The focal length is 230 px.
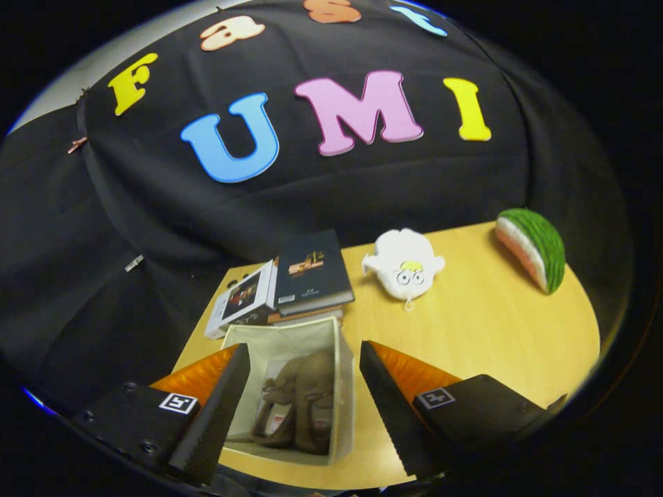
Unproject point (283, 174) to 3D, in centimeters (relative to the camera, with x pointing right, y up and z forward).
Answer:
(-15.2, 28.0, 70.0)

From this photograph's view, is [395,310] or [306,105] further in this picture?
[306,105]

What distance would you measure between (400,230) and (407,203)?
12.2cm

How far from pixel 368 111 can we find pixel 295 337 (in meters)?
0.72

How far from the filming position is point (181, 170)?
0.66 m

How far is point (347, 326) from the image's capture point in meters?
0.49

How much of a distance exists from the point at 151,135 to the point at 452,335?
115.7 centimetres

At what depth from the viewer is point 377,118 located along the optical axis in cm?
59.1

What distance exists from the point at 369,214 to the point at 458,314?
49.4 centimetres

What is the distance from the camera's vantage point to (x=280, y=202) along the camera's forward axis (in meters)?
0.76

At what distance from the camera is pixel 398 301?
0.52 metres

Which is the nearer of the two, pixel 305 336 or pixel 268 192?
pixel 305 336

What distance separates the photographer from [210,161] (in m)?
0.65

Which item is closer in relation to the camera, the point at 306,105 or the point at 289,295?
the point at 289,295

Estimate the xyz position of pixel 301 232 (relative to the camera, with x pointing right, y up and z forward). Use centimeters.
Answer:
(-11.0, 6.6, 82.7)

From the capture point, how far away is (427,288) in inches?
18.79

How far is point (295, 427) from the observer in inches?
10.36

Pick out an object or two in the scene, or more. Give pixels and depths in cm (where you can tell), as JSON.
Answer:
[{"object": "white plush toy", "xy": [405, 264], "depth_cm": 48.3}, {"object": "table", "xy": [479, 325], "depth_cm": 38.2}, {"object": "watermelon-slice toy", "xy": [532, 247]}, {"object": "white flat carton", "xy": [242, 300], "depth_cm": 52.6}, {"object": "open cream fabric storage box", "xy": [340, 366]}]
